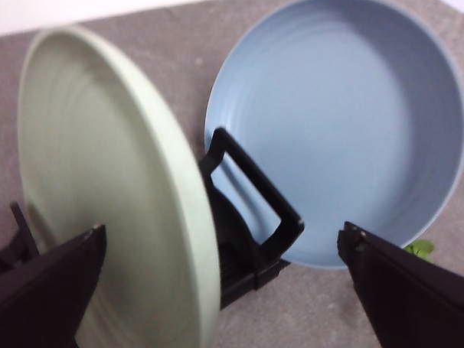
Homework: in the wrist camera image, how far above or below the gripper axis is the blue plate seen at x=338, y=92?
up 3.0 centimetres
